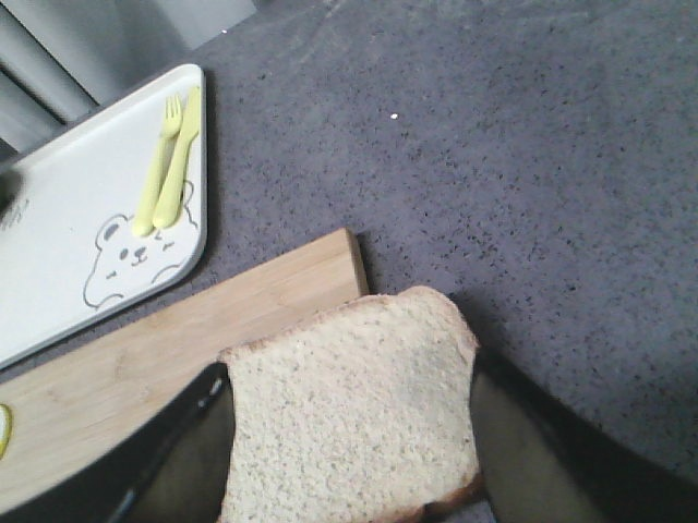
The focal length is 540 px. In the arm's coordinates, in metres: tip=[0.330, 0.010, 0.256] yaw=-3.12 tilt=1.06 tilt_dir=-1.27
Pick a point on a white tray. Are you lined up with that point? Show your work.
White tray: pixel (73, 264)
Going straight down, the gripper lands at: (523, 515)
Error right in the picture ~ -0.334 m
Error up in the picture ~ 0.224 m
Picture right, in the arm's axes = (cos(yaw), sin(yaw)) = (cos(-3.12), sin(-3.12)) = (-1.000, -0.022)
Picture up, in the arm's axes = (-sin(yaw), cos(yaw)) = (0.022, -1.000)
Move = error right * picture right + error up * picture up = -0.334 * (-1.000, -0.022) + 0.224 * (0.022, -1.000) = (0.339, -0.217) m
Target = tip + move = (0.330, 0.010) + (0.339, -0.217) = (0.669, -0.207) m
Length of the move = sqrt(0.339**2 + (-0.217)**2) = 0.403 m
Lined up (within 0.02 m)? 0.403 >= 0.02, so no
